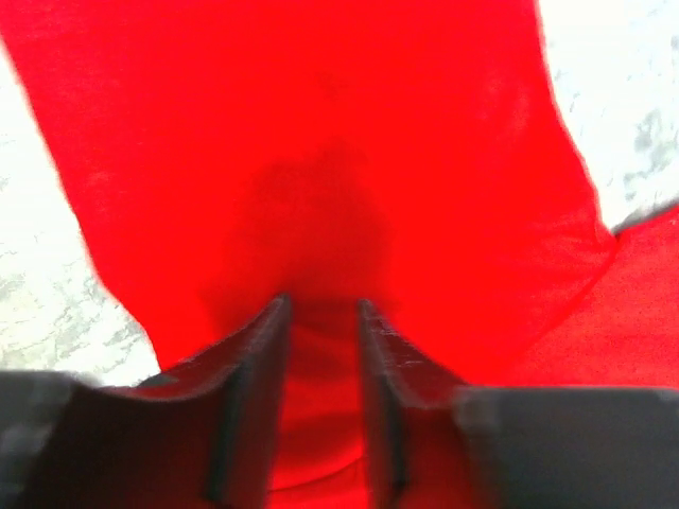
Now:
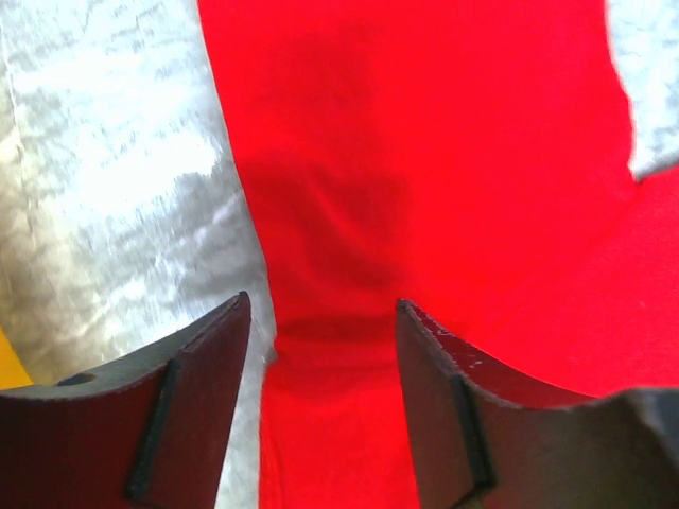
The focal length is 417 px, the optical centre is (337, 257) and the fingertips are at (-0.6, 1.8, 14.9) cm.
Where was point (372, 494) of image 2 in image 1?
out of view
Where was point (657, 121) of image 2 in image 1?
[626, 165]
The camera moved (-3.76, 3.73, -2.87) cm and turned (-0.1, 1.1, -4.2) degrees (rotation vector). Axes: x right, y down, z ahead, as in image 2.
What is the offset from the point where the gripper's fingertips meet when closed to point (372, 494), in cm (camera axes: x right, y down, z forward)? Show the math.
In image 1: out of view, so can't triangulate
Depth by eye ≈ 21.7 cm
Right of the camera ≈ 1.8 cm
Down from the camera ≈ 12.5 cm
From the fingertips = (right, down, depth) - fingertips = (1.8, 12.5, 21.7) - (-0.6, 1.8, 14.9) = (2.4, 10.7, 6.8) cm
If I closed now, would that point be between the fingertips? no
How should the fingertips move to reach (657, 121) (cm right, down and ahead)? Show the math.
In image 1: (626, 165)
Lens distortion: small
Without the rotation = (626, 165) rotated by (0.1, -1.1, 4.2) degrees = (620, 186)
Disparity in y = 186 - 121 = 65 px
Pixels from centre = 186 - 257 = -71 px
Depth = (focal length * move down - pixels from centre * move ahead) / disparity = (417 * 3.73 - (-71) * (-2.87)) / 65 = (1555.41 - 203.77) / 65 = 1351.64 / 65 = 20.8 cm
Right of the camera ≈ 16.2 cm
Down from the camera ≈ -6.9 cm
From the fingertips = (right, down, depth) - fingertips = (16.2, -6.9, 20.8) - (-0.6, 1.8, 14.9) = (16.8, -8.7, 5.9) cm
If I closed now, would that point be between the fingertips? no
